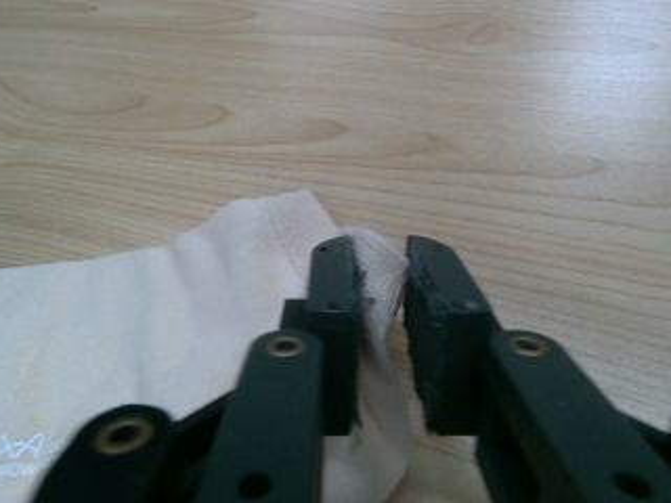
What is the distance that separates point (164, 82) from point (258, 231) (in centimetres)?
10.8

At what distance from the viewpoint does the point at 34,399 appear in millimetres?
132

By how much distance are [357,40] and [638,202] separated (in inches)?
4.83

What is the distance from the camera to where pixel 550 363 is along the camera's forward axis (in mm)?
65

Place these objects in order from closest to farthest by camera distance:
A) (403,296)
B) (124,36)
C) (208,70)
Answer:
(403,296) < (208,70) < (124,36)

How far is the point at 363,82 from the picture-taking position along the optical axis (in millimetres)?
174

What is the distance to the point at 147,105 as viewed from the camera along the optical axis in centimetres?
19.2

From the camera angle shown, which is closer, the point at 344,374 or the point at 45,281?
the point at 344,374

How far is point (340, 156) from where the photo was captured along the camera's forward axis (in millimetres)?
158

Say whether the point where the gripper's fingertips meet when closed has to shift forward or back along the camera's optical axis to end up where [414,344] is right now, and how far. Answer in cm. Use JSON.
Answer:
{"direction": "back", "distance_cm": 2.2}

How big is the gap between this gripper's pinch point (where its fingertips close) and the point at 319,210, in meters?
0.04

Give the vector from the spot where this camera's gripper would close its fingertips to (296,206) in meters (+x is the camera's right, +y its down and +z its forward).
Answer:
(-0.023, -0.021, 0.031)

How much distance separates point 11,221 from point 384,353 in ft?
0.51

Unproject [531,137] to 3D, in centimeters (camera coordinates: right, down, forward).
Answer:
(6.4, -3.7, 14.6)

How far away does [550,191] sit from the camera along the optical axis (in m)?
0.14

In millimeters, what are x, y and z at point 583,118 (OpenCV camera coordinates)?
(81, -43, 146)

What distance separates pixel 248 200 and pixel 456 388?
0.323 feet

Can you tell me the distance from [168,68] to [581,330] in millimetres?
192

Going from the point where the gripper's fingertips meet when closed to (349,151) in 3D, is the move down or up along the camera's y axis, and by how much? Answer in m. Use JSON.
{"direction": "up", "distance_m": 0.041}

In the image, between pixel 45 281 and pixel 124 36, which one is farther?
pixel 124 36

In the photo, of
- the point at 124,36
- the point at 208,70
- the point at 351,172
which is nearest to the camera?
the point at 351,172

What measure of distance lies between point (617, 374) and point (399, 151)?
9.1 cm

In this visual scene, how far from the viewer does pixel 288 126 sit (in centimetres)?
17.0

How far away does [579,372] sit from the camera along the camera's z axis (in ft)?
0.21

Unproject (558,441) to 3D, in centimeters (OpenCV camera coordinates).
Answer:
(2.5, 2.1, 5.1)

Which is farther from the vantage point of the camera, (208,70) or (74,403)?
(208,70)

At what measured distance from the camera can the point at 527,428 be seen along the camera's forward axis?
0.184 feet
